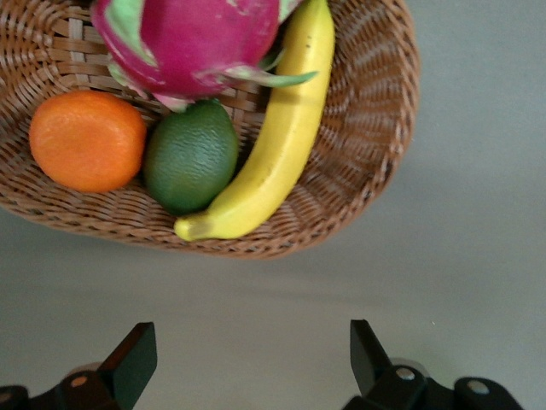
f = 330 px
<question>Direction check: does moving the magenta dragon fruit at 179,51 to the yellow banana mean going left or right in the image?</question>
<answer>right</answer>
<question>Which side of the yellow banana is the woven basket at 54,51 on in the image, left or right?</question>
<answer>left</answer>
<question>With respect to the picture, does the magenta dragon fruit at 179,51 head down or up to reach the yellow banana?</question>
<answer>down</answer>
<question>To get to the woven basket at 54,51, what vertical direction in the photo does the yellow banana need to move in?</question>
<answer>up</answer>
